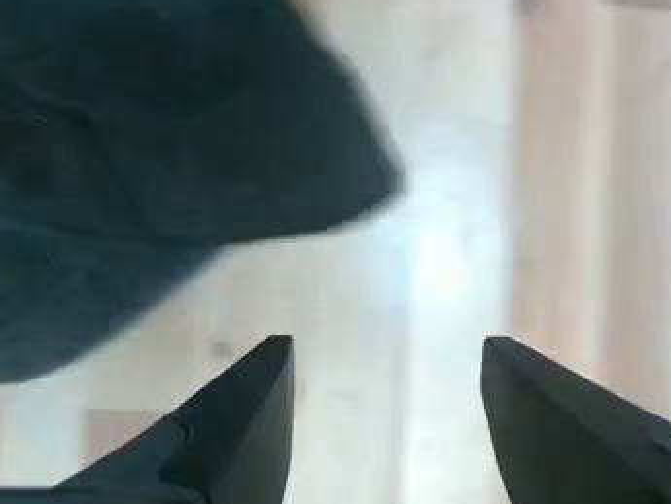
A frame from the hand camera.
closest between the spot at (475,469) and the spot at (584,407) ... the spot at (584,407)
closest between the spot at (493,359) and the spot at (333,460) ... the spot at (493,359)
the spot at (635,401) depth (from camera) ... 0.29 metres
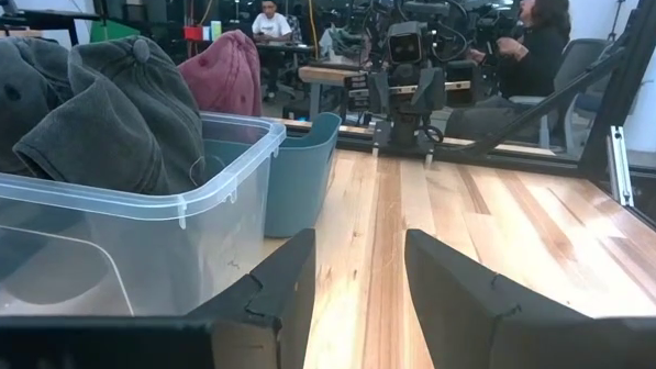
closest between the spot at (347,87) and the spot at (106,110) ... the spot at (106,110)
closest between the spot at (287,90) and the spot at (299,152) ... the spot at (299,152)
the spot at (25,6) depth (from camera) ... 3.48 metres
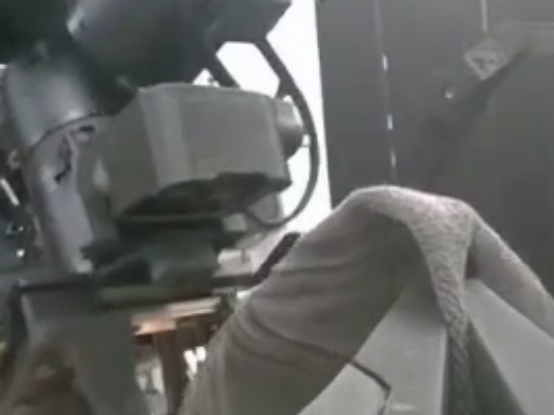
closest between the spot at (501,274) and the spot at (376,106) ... the spot at (501,274)
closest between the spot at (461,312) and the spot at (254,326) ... the spot at (461,312)
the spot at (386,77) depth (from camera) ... 2.70 metres
